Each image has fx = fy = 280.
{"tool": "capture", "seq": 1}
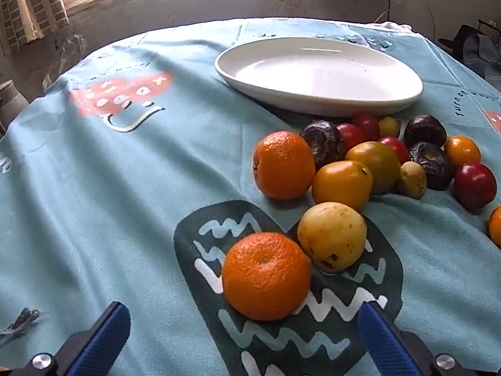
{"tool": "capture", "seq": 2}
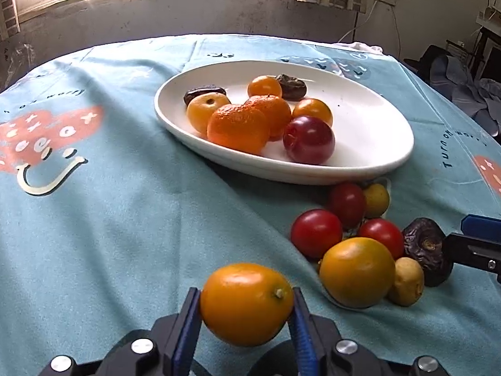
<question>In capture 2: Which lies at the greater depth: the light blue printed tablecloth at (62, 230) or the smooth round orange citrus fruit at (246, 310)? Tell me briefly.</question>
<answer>The light blue printed tablecloth, by depth.</answer>
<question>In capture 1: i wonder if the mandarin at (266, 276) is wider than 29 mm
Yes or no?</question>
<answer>yes</answer>
